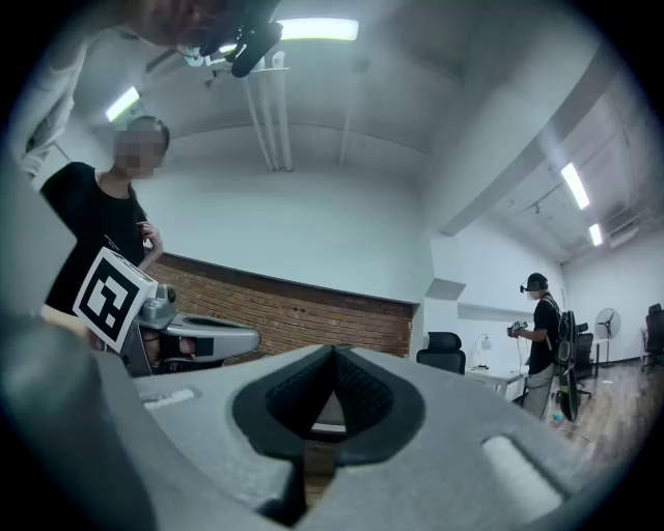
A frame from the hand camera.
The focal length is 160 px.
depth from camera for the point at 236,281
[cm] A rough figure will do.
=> 143
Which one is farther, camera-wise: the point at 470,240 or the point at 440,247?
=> point at 470,240
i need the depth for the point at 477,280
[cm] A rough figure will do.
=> 151
